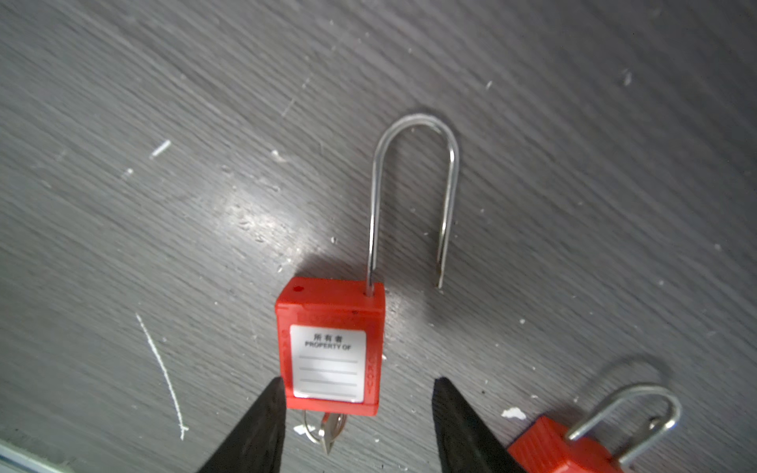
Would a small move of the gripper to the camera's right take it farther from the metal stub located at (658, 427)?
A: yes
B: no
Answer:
B
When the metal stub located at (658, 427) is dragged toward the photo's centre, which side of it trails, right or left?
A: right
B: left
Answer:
A
